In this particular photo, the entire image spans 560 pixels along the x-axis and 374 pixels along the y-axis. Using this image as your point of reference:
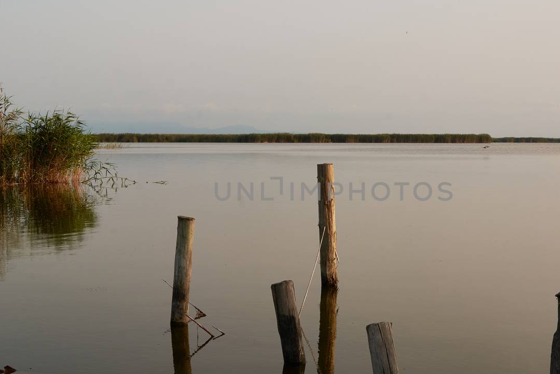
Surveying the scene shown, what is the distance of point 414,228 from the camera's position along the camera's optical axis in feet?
59.5

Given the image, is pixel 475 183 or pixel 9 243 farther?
pixel 475 183

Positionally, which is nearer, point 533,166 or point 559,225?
point 559,225

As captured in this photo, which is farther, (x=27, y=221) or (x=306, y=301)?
(x=27, y=221)

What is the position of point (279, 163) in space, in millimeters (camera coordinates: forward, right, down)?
(49997, -33, -1698)

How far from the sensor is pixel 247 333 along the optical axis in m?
9.00

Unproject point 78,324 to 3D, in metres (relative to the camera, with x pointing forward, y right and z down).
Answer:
(9.47, -2.72, 1.86)

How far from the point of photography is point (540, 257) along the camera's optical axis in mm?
14138

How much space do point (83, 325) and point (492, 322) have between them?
5.65 metres

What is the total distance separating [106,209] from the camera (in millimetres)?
22792

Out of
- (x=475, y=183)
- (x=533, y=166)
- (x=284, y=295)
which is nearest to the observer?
(x=284, y=295)

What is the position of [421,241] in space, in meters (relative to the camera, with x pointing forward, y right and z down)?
(16.24, 3.41, 1.32)

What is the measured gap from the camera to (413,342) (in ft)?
28.1

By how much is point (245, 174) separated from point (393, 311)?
28.8 metres

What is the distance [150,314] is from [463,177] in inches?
1135

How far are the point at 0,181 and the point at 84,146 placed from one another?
3753mm

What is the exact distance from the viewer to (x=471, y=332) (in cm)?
900

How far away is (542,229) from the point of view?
1798 centimetres

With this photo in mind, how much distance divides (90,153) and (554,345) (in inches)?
1046

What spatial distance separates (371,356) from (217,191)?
22.6 m

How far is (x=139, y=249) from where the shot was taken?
15.3m

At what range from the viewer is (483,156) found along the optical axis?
66538 mm

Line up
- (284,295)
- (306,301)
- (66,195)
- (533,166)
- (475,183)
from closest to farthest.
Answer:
1. (284,295)
2. (306,301)
3. (66,195)
4. (475,183)
5. (533,166)
